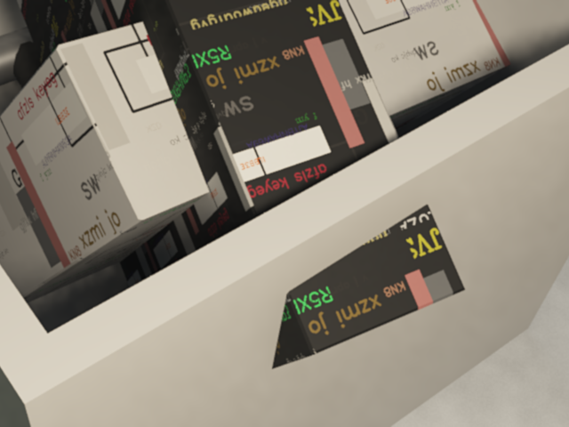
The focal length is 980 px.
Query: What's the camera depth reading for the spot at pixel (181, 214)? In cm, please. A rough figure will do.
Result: It's about 35 cm away.
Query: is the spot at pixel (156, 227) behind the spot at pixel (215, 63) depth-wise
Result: yes
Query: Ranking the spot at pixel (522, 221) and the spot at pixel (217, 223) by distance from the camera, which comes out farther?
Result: It's the spot at pixel (522, 221).
